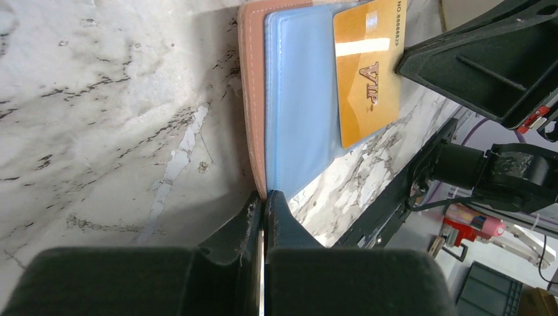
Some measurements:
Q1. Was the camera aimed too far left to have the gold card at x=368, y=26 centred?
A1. yes

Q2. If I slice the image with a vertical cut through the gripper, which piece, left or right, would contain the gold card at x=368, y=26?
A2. right

